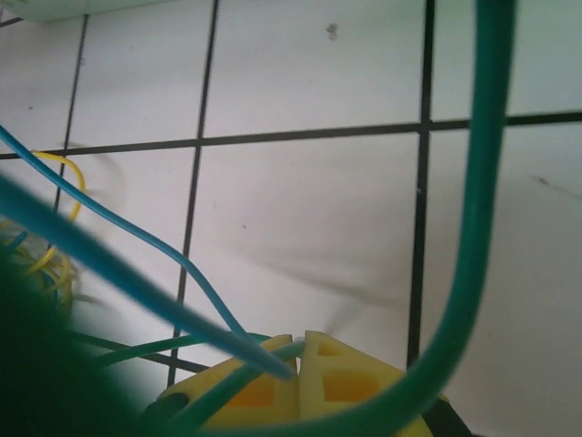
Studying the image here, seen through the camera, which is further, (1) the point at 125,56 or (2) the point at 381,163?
(1) the point at 125,56

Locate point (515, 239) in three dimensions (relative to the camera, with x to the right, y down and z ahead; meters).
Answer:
(0.069, 0.005, 0.110)

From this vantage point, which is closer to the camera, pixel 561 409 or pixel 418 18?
pixel 561 409

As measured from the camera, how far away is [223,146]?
162 millimetres

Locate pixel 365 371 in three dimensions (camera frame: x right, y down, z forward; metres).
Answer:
(0.015, 0.030, 0.071)

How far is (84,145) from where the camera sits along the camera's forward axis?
0.667 ft

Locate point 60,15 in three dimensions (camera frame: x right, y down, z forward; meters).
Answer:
(-0.142, -0.128, 0.220)

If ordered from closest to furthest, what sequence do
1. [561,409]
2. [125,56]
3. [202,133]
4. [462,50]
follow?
[561,409] → [462,50] → [202,133] → [125,56]

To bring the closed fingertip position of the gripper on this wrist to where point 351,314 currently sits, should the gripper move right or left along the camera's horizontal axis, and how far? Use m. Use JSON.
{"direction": "right", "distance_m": 0.020}

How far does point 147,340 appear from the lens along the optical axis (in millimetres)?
165

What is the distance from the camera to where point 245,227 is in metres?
0.151

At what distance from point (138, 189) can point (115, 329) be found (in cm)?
6.9

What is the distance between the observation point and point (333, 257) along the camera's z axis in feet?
0.439

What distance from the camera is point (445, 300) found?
11.6 cm

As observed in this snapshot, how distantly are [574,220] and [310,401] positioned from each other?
9.6 cm

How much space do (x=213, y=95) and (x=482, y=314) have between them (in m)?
0.143

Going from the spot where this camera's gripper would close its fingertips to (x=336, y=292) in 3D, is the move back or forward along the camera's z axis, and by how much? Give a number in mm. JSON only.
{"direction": "forward", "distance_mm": 38}

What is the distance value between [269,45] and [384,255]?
0.105 metres

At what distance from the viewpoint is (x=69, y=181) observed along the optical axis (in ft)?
0.671

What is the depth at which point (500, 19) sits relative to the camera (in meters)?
0.118

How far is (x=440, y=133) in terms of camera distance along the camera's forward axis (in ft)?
0.405

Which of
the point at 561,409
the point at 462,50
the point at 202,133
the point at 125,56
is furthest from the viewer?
the point at 125,56

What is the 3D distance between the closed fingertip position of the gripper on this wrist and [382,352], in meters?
0.042

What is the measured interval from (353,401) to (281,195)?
0.089 metres

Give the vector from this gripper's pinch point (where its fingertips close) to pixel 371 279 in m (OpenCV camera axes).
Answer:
(0.026, -0.014, 0.034)

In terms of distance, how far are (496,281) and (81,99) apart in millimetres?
230

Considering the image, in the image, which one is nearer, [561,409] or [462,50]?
[561,409]
